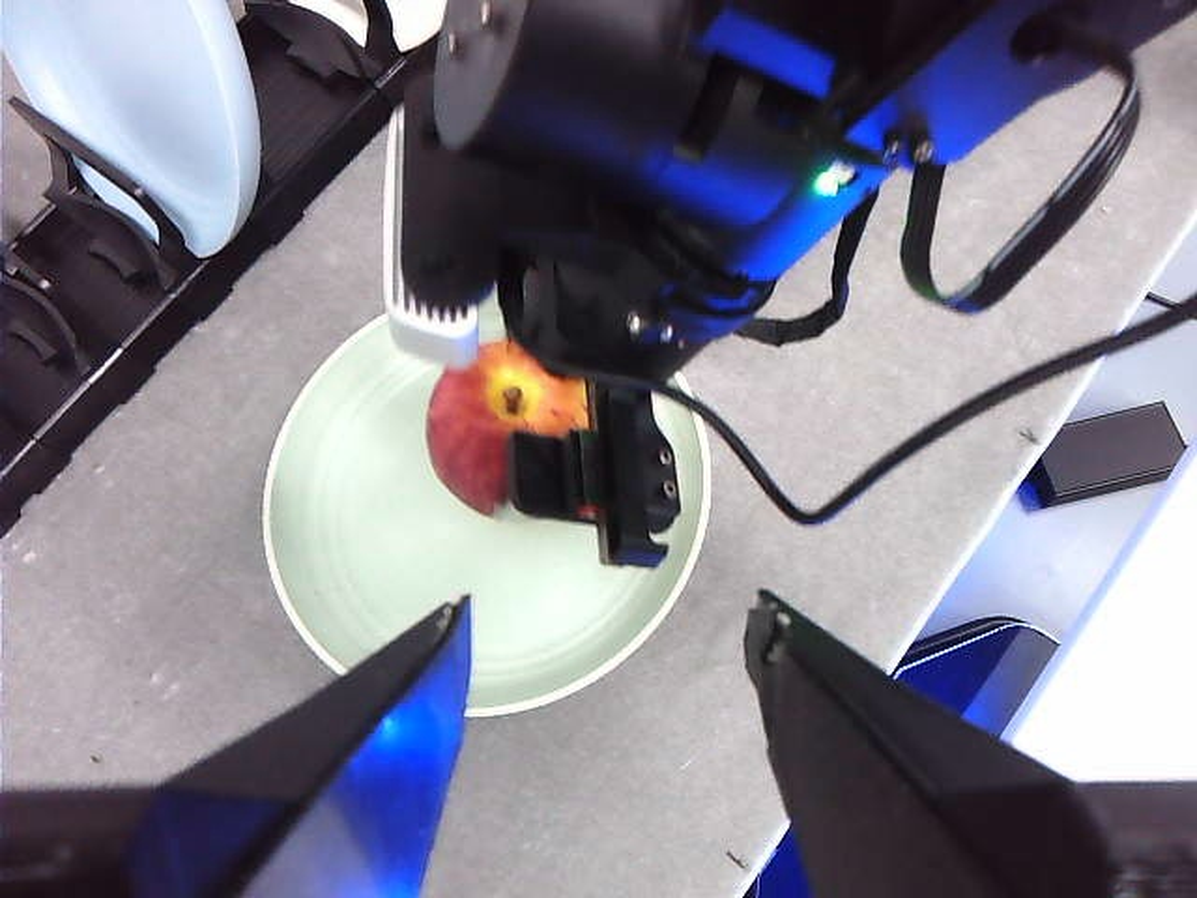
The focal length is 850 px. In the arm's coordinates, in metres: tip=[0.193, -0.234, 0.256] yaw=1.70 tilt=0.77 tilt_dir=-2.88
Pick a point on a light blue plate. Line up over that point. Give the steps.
Light blue plate: at (158, 103)
Going straight down, the gripper lands at: (697, 758)
Offset right in the picture ~ -0.248 m
Offset up in the picture ~ 0.303 m
Picture right, in the arm's axes = (cos(yaw), sin(yaw)) = (cos(1.70), sin(1.70)) = (-0.129, 0.992)
Picture up, in the arm's axes = (-sin(yaw), cos(yaw)) = (-0.992, -0.129)
Move = offset right * picture right + offset up * picture up = -0.248 * (-0.129, 0.992) + 0.303 * (-0.992, -0.129) = (-0.269, -0.285) m
Target = tip + move = (0.193, -0.234) + (-0.269, -0.285) = (-0.076, -0.519) m
Distance to move = sqrt((-0.269)**2 + (-0.285)**2) = 0.392 m
Lined up before moving (within 0.02 m)? 0.392 >= 0.02, so no
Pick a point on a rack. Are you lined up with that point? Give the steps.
Rack: at (111, 318)
Going straight down, the gripper lands at: (697, 758)
Offset right in the picture ~ -0.290 m
Offset up in the picture ~ 0.216 m
Picture right, in the arm's axes = (cos(yaw), sin(yaw)) = (cos(1.70), sin(1.70)) = (-0.129, 0.992)
Picture up, in the arm's axes = (-sin(yaw), cos(yaw)) = (-0.992, -0.129)
Move = offset right * picture right + offset up * picture up = -0.290 * (-0.129, 0.992) + 0.216 * (-0.992, -0.129) = (-0.177, -0.316) m
Target = tip + move = (0.193, -0.234) + (-0.177, -0.316) = (0.016, -0.550) m
Distance to move = sqrt((-0.177)**2 + (-0.316)**2) = 0.362 m
Lined up (within 0.02 m)? 0.362 >= 0.02, so no
